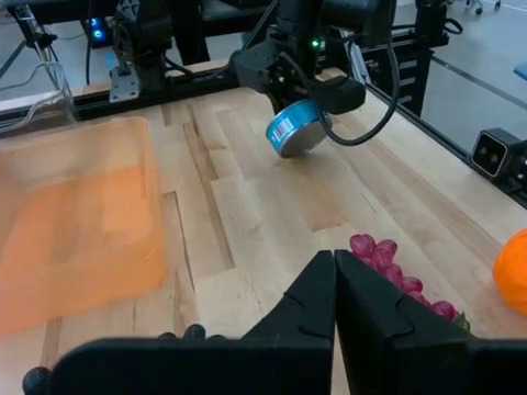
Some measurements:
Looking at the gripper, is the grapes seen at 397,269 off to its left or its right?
Looks like right.

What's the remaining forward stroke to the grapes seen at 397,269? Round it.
15 cm.

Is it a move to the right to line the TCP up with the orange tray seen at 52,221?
no

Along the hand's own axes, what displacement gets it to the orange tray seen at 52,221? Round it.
Shift 32 cm to the left, 11 cm down and 30 cm forward.

